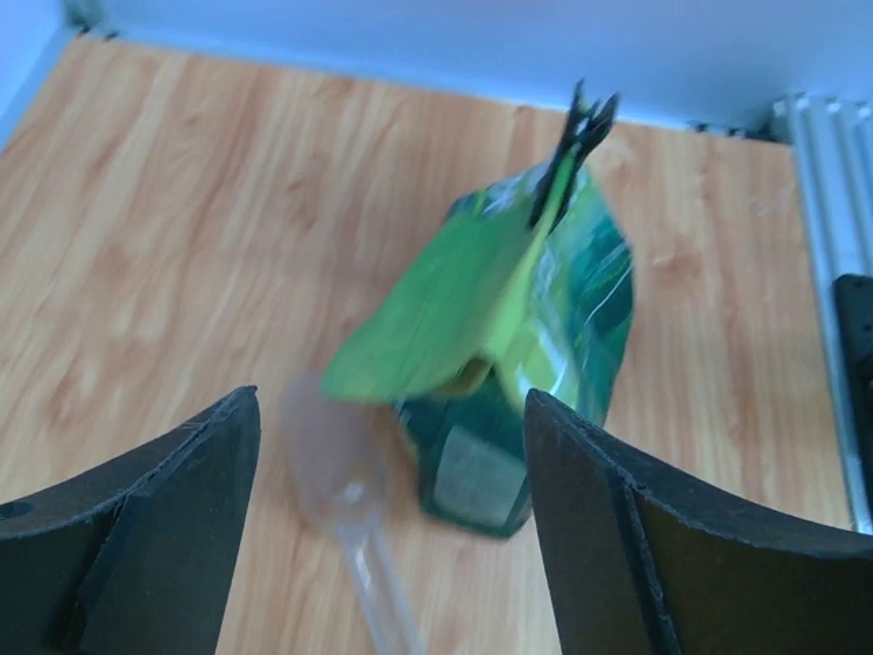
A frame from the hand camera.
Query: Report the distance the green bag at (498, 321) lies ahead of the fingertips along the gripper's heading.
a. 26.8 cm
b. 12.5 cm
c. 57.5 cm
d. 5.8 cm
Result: d
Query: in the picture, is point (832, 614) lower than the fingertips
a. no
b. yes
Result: b
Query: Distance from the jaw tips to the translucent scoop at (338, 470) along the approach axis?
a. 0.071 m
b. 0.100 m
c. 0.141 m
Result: b
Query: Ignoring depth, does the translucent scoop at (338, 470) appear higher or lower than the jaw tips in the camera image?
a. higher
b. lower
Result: b
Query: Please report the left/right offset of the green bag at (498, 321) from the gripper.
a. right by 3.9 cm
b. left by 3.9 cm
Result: a
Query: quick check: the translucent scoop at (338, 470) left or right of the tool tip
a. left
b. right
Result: a
